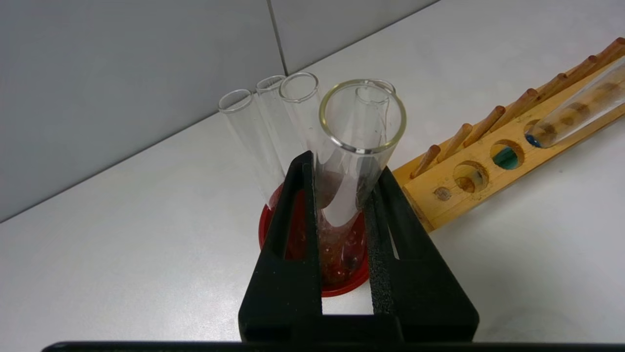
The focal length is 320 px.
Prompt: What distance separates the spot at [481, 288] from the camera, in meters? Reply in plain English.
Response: Estimated at 0.261 m.

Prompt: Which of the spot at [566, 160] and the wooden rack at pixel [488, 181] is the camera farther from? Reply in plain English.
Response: Probably the spot at [566, 160].

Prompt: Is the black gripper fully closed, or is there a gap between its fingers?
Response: The gripper is partly open, with a gap between its two fingers.

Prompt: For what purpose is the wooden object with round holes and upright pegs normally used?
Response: Holding or drying test tubes

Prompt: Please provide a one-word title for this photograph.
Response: Glassware

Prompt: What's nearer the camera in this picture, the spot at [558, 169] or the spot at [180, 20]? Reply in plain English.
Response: Closer: the spot at [180, 20]

